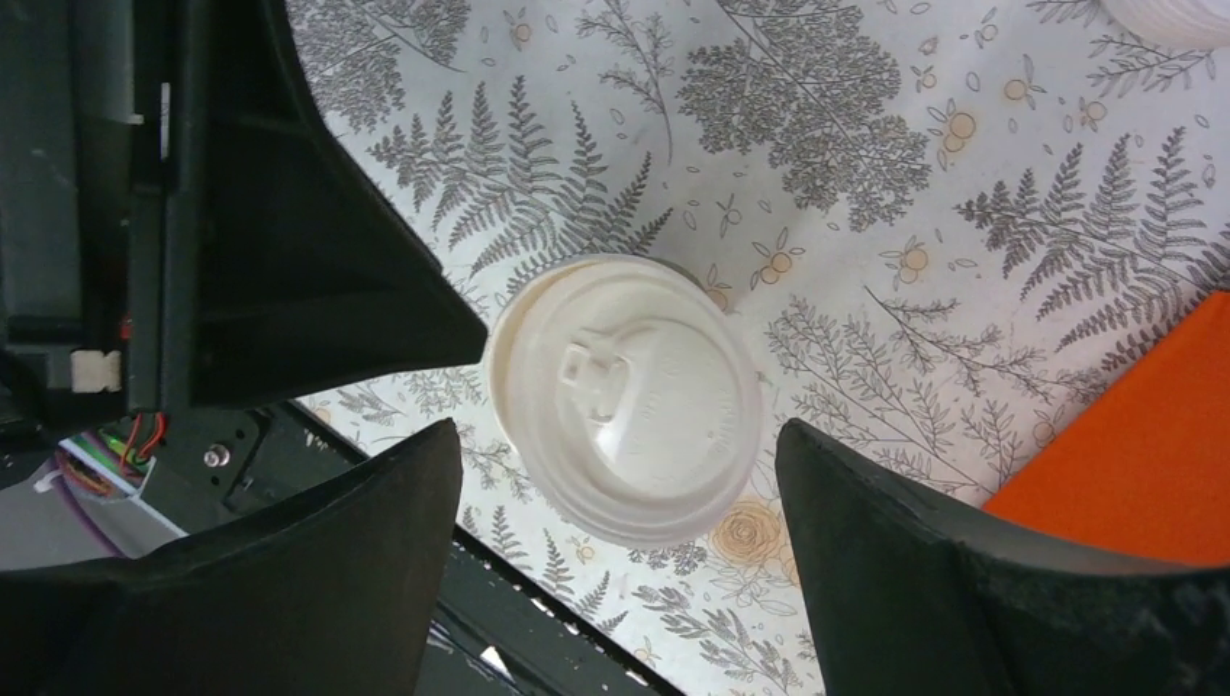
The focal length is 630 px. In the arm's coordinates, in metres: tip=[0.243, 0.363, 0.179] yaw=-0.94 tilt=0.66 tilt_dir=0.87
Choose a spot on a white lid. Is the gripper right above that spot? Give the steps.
White lid: pixel (630, 395)
Where the gripper would land: (649, 373)
Gap right in the image ≈ -0.006 m
Gap up in the image ≈ -0.008 m
Image right, in the arm's axes = (cos(yaw), sin(yaw)) = (cos(-0.94), sin(-0.94)) = (0.590, -0.808)
Image up, in the arm's axes = (-sin(yaw), cos(yaw)) = (0.808, 0.590)
Move = gap right * image right + gap up * image up = -0.006 * (0.590, -0.808) + (-0.008) * (0.808, 0.590) = (-0.010, 0.000) m
New position = tip + move = (0.243, 0.363) + (-0.010, 0.000) = (0.233, 0.363) m
Distance to move = sqrt((-0.010)^2 + 0.000^2) = 0.010 m
Lined up (within 0.02 m)? 0.010 < 0.02, so yes
